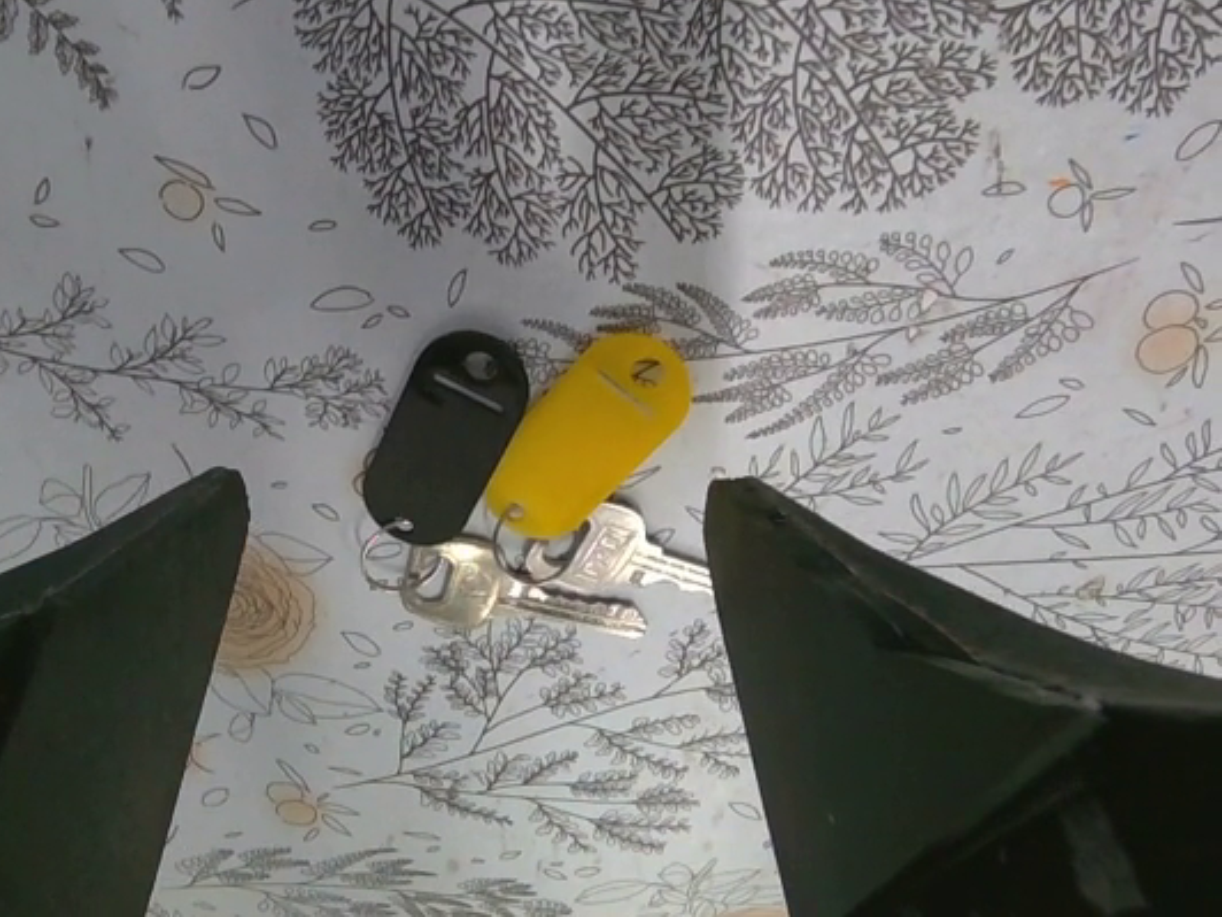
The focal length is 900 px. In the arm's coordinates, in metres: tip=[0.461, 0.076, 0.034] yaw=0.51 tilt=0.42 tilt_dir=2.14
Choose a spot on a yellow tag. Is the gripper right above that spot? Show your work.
Yellow tag: pixel (621, 398)
Where the gripper would land: (474, 428)
Gap right in the picture ~ 0.027 m
Gap up in the picture ~ 0.008 m
Picture right, in the arm's axes = (cos(yaw), sin(yaw)) = (cos(0.51), sin(0.51)) = (0.873, 0.488)
Picture up, in the arm's axes = (-sin(yaw), cos(yaw)) = (-0.488, 0.873)
Move = gap right * picture right + gap up * picture up = 0.027 * (0.873, 0.488) + 0.008 * (-0.488, 0.873) = (0.020, 0.020) m
Target = tip + move = (0.461, 0.076) + (0.020, 0.020) = (0.481, 0.096) m
Length of the move = sqrt(0.020**2 + 0.020**2) = 0.028 m
Lined up (within 0.02 m)? 0.028 >= 0.02, so no
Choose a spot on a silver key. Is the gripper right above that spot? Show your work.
Silver key: pixel (616, 550)
Where the gripper would land: (474, 428)
Gap right in the picture ~ 0.029 m
Gap up in the picture ~ -0.029 m
Picture right, in the arm's axes = (cos(yaw), sin(yaw)) = (cos(0.51), sin(0.51)) = (0.873, 0.488)
Picture up, in the arm's axes = (-sin(yaw), cos(yaw)) = (-0.488, 0.873)
Move = gap right * picture right + gap up * picture up = 0.029 * (0.873, 0.488) + (-0.029) * (-0.488, 0.873) = (0.039, -0.011) m
Target = tip + move = (0.461, 0.076) + (0.039, -0.011) = (0.500, 0.065) m
Length of the move = sqrt(0.039**2 + (-0.011)**2) = 0.041 m
Lined up (within 0.02 m)? 0.041 >= 0.02, so no
